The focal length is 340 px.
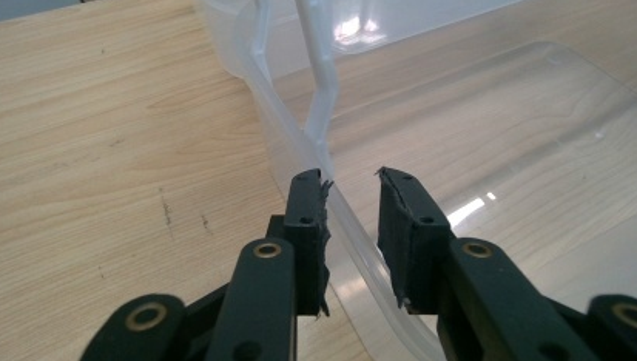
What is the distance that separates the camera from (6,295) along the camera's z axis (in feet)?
0.61

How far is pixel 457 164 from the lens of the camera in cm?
23.8

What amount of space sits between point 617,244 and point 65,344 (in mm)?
322

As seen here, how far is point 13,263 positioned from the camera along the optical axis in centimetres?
19.6

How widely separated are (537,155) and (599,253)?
0.08 meters

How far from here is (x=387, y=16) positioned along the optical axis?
1.103 ft

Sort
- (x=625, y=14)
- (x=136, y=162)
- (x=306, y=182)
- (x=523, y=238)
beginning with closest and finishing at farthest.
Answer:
1. (x=306, y=182)
2. (x=523, y=238)
3. (x=136, y=162)
4. (x=625, y=14)

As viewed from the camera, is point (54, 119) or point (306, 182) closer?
point (306, 182)

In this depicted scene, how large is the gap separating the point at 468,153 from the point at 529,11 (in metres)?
0.22

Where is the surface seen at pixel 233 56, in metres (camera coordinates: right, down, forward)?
(-0.077, -0.112, 0.300)

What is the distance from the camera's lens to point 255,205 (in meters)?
0.22

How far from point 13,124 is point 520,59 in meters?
0.43

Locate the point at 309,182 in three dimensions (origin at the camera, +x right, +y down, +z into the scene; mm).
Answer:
(-3, 1, 97)

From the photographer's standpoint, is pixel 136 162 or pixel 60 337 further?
pixel 136 162

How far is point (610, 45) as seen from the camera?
0.32 meters

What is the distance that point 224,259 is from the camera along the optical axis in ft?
0.65

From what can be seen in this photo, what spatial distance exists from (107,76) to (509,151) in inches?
13.02

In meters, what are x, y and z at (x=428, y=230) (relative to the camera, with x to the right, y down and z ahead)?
(0.025, 0.011, 0.076)

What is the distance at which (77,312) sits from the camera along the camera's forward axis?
0.596 feet

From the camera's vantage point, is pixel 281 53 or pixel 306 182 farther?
pixel 281 53

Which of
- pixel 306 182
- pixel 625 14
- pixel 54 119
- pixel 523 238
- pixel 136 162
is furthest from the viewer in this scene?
pixel 625 14

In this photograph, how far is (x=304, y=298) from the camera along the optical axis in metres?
0.08

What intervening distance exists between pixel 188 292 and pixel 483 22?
35.9 cm
